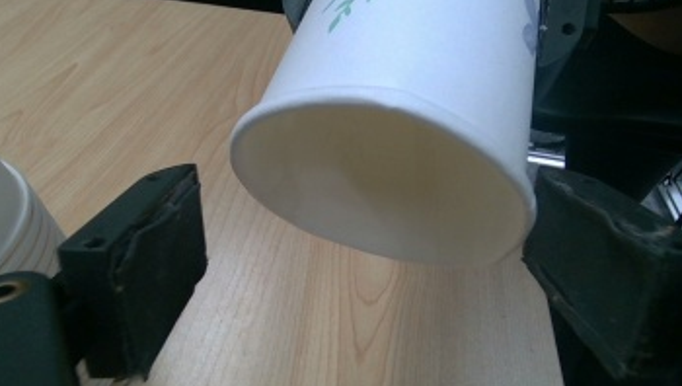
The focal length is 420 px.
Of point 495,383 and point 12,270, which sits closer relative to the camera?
point 12,270

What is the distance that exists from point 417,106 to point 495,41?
0.101 feet

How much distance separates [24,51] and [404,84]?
17.44 inches

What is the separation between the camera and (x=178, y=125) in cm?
32.3

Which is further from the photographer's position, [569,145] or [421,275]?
[569,145]

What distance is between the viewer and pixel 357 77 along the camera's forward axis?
72 mm

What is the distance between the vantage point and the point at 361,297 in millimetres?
231

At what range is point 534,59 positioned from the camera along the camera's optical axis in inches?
3.86

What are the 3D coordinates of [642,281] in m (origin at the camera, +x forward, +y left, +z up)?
(0.070, -0.050, -0.015)

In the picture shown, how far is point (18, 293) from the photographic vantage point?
6.6 cm

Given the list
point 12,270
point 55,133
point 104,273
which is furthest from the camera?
point 55,133

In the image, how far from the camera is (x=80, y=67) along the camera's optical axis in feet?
1.213

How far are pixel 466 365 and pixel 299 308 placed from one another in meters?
0.089

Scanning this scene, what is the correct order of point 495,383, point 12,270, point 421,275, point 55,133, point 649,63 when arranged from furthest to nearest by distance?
point 649,63
point 55,133
point 421,275
point 495,383
point 12,270

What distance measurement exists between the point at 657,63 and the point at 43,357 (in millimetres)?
458

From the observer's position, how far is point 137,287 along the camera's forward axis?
7.6 cm

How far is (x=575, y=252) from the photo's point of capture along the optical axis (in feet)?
0.281

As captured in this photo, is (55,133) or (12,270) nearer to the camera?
(12,270)

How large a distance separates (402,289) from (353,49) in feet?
0.594

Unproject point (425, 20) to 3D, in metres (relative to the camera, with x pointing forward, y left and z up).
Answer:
(0.082, -0.016, 0.033)

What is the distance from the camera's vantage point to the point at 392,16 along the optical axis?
81 millimetres

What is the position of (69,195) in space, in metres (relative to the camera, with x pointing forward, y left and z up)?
(0.267, 0.173, -0.002)
